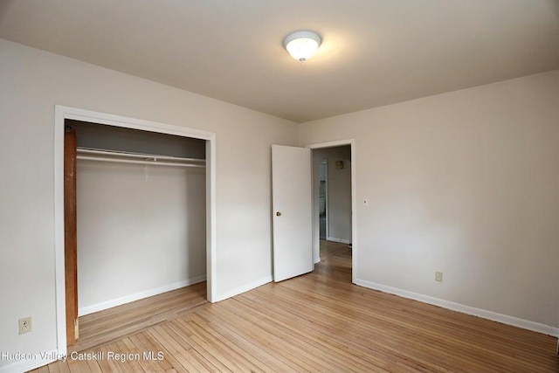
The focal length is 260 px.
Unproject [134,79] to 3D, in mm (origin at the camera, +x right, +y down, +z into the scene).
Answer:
(-1388, -1023, 2496)

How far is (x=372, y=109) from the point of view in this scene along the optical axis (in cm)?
350

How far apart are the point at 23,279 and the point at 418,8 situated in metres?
3.26

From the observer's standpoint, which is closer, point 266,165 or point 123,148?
point 123,148

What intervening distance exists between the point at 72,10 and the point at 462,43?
262 centimetres

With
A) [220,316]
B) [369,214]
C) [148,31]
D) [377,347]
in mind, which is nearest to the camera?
[148,31]

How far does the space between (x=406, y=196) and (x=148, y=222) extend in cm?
325

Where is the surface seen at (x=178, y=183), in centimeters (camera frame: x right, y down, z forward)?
(-138, -5, 357)

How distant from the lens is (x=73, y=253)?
229 centimetres

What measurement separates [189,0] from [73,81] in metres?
1.39

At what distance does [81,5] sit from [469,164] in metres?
3.53

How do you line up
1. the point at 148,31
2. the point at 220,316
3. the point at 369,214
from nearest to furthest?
the point at 148,31 → the point at 220,316 → the point at 369,214

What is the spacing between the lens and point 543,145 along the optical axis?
94.9 inches

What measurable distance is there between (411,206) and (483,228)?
722 mm

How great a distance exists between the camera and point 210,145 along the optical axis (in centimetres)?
310

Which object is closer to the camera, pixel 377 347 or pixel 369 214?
pixel 377 347

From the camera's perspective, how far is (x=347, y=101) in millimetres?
3236

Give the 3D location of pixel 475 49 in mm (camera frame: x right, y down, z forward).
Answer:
(1513, -1058, 2006)

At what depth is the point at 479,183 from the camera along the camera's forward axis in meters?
2.73

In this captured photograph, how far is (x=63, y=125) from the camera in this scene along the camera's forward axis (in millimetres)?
2096

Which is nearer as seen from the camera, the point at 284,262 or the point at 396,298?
the point at 396,298

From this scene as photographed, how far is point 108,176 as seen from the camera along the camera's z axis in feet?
9.70

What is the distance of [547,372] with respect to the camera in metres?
1.90
